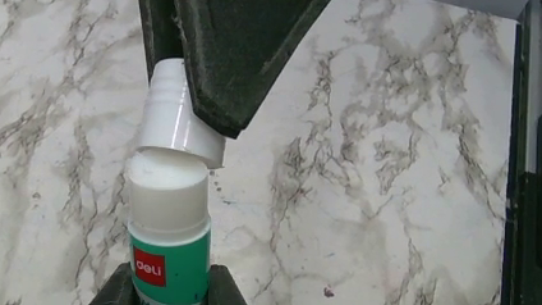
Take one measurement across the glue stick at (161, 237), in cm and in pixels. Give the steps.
True size ≈ 1.8 cm
Edges: (129, 235), (208, 241)
Size in the image = sqrt((208 - 129)^2 + (241 - 235)^2) = 79 px
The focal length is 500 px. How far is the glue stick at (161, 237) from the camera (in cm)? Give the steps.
Depth = focal length * true size / size in the image = 500 * 1.8 / 79 = 11.4 cm
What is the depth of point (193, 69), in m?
0.11
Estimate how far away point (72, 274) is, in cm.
42.6
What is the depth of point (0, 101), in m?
0.53
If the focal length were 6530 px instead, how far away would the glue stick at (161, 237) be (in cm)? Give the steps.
Depth = focal length * true size / size in the image = 6530 * 1.8 / 79 = 148.8 cm
